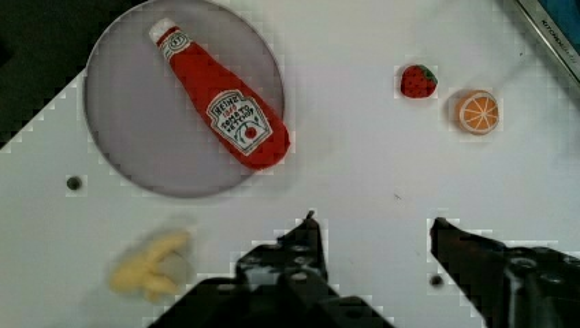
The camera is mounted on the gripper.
If only the left half of the picture were kept, would the strawberry @ (417, 81) be cropped out?
yes
Would the centre of the photo get closer to the plate @ (129, 149) if the plate @ (129, 149) were nudged slightly leftward?
no
Measuring x from the photo's centre, increasing to the right, is the banana @ (147, 267)'s horizontal error positive or negative?
negative
A person faces the camera. To push the banana @ (147, 267) toward the orange slice @ (473, 114), which way should they slide it, their right or left?
left
